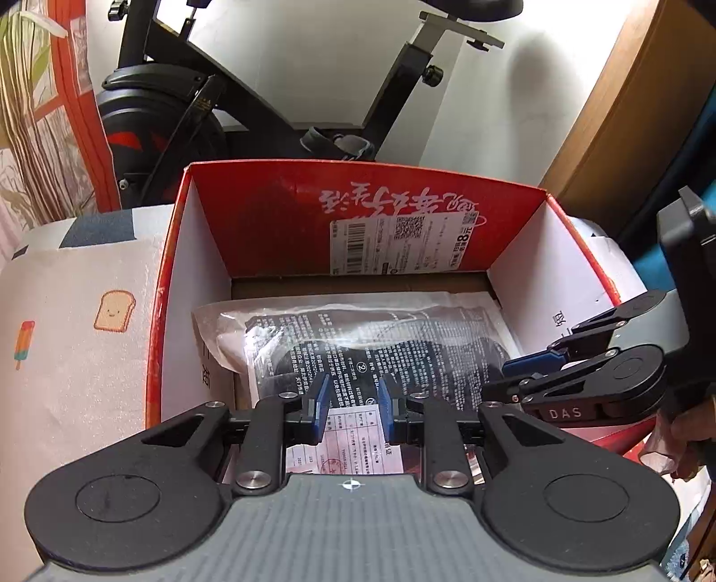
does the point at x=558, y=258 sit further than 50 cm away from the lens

no

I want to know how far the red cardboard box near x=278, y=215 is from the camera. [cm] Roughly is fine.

about 23 cm

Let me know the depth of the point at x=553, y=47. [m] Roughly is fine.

about 0.45 m

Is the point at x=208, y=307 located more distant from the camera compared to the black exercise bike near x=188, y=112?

no

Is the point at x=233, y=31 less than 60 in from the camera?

yes

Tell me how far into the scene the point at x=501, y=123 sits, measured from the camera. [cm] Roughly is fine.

about 68 cm

